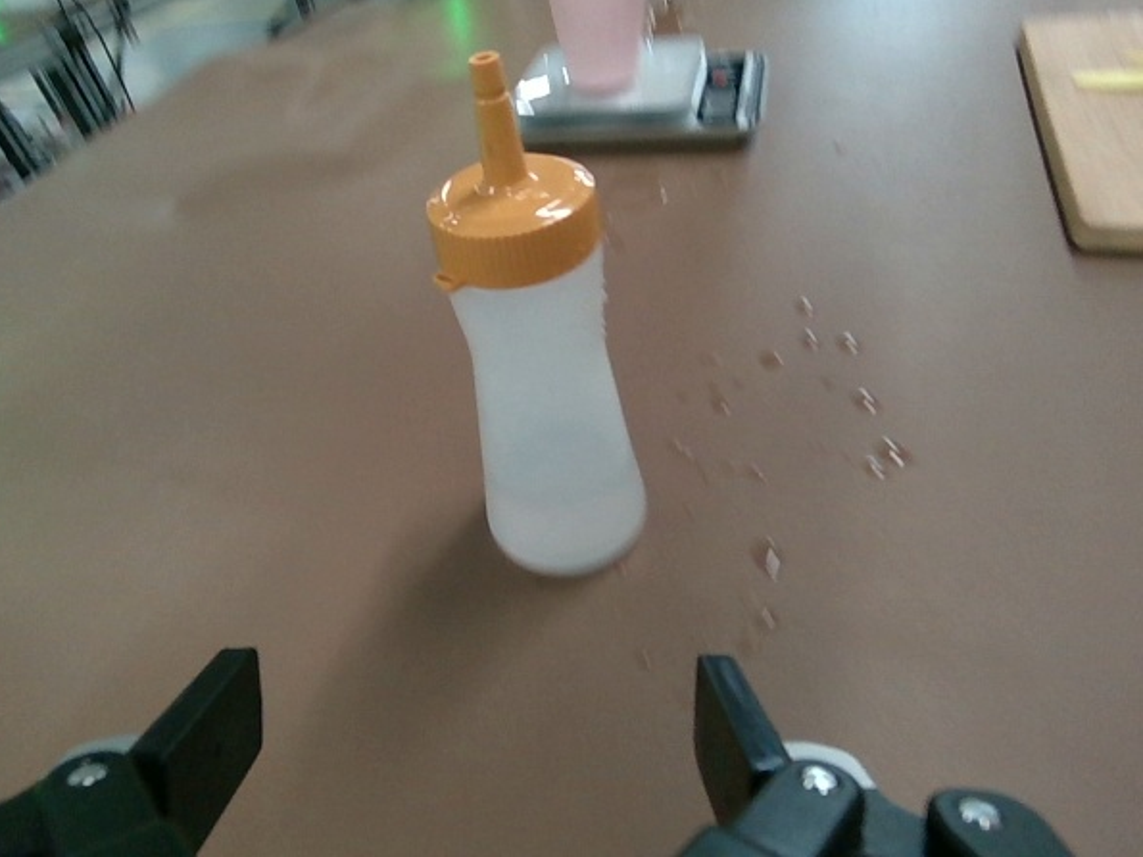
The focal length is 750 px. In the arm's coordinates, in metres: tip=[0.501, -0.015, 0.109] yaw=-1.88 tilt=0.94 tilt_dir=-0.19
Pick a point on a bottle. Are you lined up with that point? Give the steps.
Bottle: at (517, 231)
Where the gripper would land if lowered vertically: (558, 832)
Gap right in the picture ~ 0.014 m (as if seen from straight overhead; perspective puts the point's pixel left of the landing spot)
Gap up in the picture ~ 0.110 m
Picture right, in the arm's axes = (cos(yaw), sin(yaw)) = (cos(-1.88), sin(-1.88)) = (-0.304, -0.953)
Picture up, in the arm's axes = (-sin(yaw), cos(yaw)) = (0.953, -0.304)
Move = gap right * picture right + gap up * picture up = 0.014 * (-0.304, -0.953) + 0.110 * (0.953, -0.304) = (0.101, -0.047) m
Target = tip + move = (0.501, -0.015) + (0.101, -0.047) = (0.602, -0.062) m
Distance to move = sqrt(0.101**2 + (-0.047)**2) = 0.111 m
Lined up (within 0.02 m)? 0.111 >= 0.02, so no
